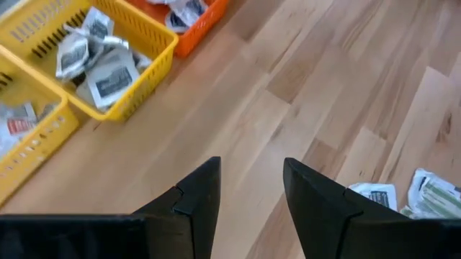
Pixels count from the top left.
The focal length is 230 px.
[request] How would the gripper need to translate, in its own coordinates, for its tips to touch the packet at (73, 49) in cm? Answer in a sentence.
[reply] Your fingertips get to the packet at (73, 49) if you move the hand 18.3 cm to the left, 5.4 cm up and 16.9 cm forward.
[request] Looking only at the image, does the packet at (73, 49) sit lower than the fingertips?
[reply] No.
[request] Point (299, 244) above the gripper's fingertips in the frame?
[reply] No.
